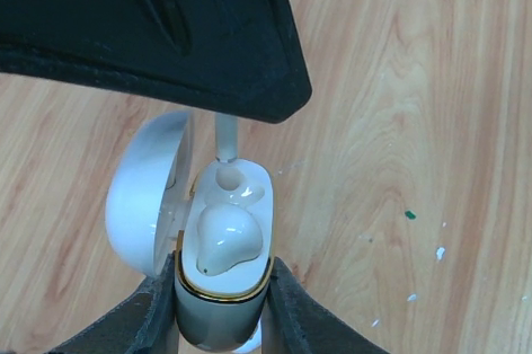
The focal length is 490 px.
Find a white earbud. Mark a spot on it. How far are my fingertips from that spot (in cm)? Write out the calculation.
Where the fingertips would meet: at (224, 264), depth ≈ 14.9 cm
White earbud: at (228, 226), depth ≈ 10.8 cm
Ahead = object depth - fingertip depth = 10.8 - 14.9 = -4.1 cm
Right of the fingertips ≈ 0.1 cm
Down from the fingertips ≈ -1.3 cm
Total distance = √(ahead² + right² + down²) = √((-4.1)² + 0.1² + (-1.3)²) = 4.3 cm
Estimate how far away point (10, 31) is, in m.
0.073
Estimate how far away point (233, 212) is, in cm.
11.0
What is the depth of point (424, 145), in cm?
26.9
